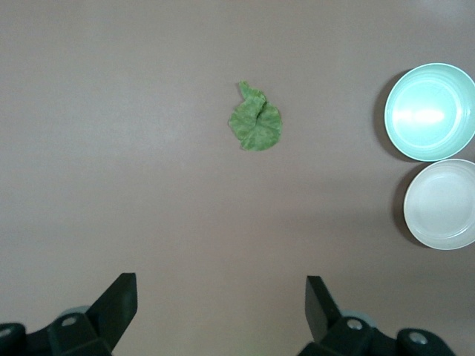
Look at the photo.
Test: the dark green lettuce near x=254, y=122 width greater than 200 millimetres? no
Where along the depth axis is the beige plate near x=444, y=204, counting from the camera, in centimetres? Maybe 62.7 centimetres.
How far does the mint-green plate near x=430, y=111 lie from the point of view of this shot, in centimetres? Approximately 60.6 centimetres.
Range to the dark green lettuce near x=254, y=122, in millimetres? I'd say 607 millimetres.
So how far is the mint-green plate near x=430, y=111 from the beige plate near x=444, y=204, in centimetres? I'd say 20.5 centimetres.
